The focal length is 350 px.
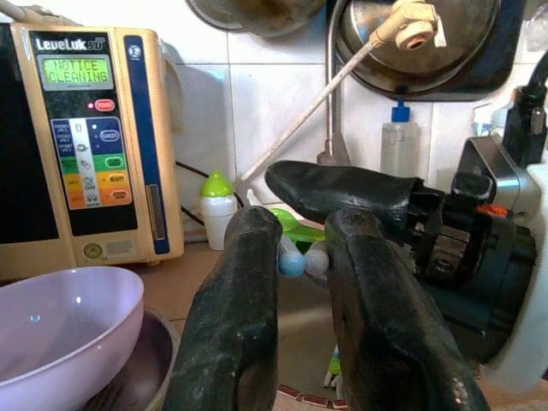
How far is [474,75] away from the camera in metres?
0.631

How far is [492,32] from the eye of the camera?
607 millimetres

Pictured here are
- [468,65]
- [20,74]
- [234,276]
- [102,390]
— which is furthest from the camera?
[468,65]

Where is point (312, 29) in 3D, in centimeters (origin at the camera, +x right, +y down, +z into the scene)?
(5.8, -29.5, 58.8)

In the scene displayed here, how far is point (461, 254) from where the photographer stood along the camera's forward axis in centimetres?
11.1

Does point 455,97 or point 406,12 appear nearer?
point 406,12

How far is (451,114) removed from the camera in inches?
27.38

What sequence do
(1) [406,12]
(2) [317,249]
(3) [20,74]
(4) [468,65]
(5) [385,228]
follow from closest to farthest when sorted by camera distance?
1. (2) [317,249]
2. (5) [385,228]
3. (3) [20,74]
4. (1) [406,12]
5. (4) [468,65]

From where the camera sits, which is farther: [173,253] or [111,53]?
[173,253]

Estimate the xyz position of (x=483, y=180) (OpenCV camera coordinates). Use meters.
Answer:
(0.074, -0.008, 0.124)

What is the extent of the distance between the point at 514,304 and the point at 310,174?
87 mm

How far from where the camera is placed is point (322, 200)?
5.68 inches

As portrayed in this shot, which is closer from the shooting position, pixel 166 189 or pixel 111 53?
pixel 111 53

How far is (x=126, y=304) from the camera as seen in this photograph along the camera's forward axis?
0.288m

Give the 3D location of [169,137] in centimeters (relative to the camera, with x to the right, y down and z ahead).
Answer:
(-13.2, -7.9, 41.9)

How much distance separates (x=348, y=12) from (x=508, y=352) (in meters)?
0.576

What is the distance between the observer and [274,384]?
0.068m

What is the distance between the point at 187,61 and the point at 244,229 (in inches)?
21.01

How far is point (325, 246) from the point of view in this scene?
0.101 m

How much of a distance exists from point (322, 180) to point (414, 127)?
547 mm

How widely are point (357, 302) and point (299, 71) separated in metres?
0.587

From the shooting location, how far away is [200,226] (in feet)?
1.914

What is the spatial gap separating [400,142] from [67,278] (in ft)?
1.772
